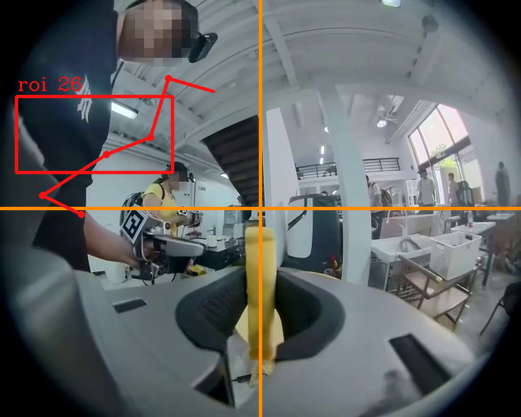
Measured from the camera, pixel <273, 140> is 1.70 meters away.
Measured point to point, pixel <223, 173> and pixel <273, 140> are 2.64 meters apart.
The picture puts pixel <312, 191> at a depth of 5.99 meters.
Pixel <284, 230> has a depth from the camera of 1.84 meters.
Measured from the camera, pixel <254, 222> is 1.99 meters away.
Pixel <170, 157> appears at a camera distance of 2.48 meters.
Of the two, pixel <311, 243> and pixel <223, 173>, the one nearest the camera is pixel <311, 243>.
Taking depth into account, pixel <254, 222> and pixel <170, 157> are 2.59 meters apart.
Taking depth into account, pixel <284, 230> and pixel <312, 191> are 4.87 meters apart.
